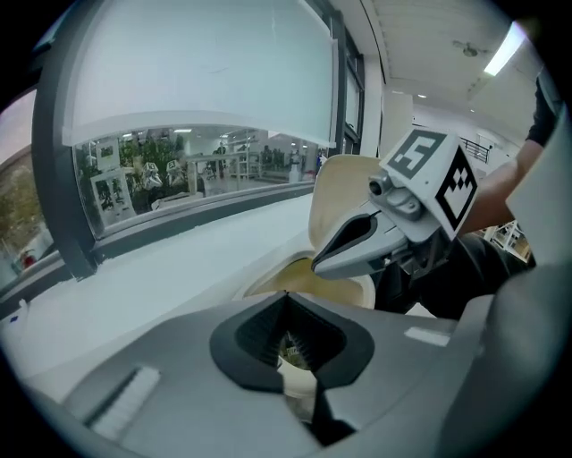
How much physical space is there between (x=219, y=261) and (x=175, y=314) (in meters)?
0.15

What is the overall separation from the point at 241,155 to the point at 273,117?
0.27m

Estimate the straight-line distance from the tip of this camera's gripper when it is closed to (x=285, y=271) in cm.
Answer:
18.7

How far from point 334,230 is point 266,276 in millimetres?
160

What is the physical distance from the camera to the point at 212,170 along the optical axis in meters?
0.53

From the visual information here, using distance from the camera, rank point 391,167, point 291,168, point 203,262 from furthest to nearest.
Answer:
point 291,168
point 203,262
point 391,167

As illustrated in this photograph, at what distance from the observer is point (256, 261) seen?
32.0 cm

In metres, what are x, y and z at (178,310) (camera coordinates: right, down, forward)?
(-0.193, 0.154, 0.184)

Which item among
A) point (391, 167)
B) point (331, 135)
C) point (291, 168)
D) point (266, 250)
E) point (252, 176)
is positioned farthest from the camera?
point (331, 135)

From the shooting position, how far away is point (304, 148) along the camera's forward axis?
3.123ft

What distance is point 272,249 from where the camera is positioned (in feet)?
1.21

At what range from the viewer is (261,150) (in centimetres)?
68.1

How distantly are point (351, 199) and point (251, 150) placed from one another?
1.955ft

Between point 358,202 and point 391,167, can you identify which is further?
point 358,202

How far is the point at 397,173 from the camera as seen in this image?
10.1cm

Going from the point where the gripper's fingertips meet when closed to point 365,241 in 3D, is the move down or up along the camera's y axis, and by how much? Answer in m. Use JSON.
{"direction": "up", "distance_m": 0.039}

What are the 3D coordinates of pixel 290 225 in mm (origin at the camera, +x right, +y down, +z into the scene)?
(22, -3, 505)

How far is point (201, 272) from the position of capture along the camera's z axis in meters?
0.27

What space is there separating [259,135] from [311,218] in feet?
1.94

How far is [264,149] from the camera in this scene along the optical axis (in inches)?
27.43

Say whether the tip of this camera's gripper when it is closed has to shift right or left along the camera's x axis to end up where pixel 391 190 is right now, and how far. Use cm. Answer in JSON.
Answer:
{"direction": "right", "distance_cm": 10.1}

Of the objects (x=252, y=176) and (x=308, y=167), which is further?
(x=308, y=167)

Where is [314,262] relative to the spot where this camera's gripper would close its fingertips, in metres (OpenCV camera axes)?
(0.028, -0.010, 0.048)

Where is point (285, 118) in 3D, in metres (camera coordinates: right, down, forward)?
(0.008, -0.630, 0.659)

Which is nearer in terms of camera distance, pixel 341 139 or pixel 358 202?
pixel 358 202

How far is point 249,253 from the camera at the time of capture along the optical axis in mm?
347

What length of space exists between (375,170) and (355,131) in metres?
1.94
